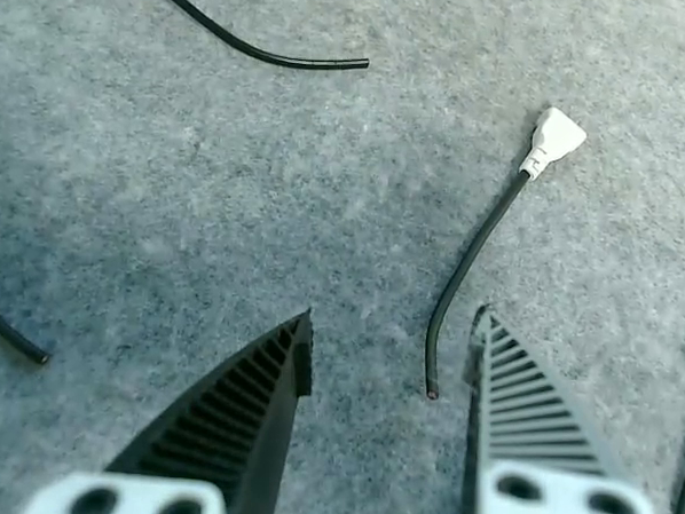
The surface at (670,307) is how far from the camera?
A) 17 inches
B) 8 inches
B)

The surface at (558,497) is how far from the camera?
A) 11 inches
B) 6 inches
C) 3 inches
C)

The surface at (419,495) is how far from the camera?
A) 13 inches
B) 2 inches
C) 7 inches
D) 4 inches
C)

